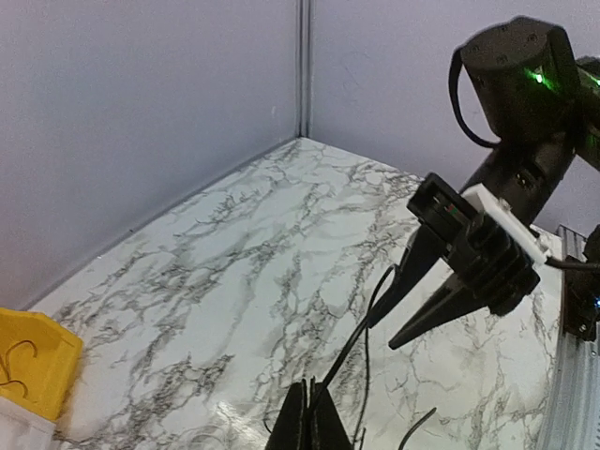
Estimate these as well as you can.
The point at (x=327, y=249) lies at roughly 51 centimeters from the camera.
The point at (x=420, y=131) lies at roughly 68 centimeters from the camera.
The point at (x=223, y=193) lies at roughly 63 centimeters from the camera.
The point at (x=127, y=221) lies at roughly 54 centimeters from the camera.
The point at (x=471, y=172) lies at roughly 65 centimeters from the camera.
